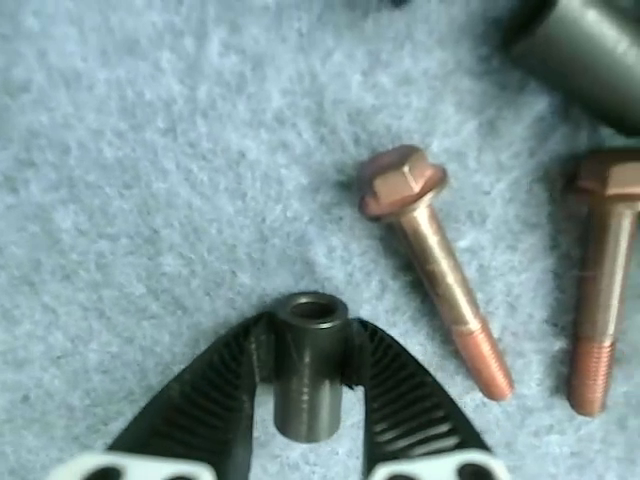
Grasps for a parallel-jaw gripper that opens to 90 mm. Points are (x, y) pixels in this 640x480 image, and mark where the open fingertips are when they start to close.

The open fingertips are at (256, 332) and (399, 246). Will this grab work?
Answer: No

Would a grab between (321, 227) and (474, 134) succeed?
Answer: Yes

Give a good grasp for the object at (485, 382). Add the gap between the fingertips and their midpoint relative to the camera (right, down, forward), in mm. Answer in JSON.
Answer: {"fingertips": [[366, 313], [519, 228]], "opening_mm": 42, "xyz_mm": [26, 8, 109]}

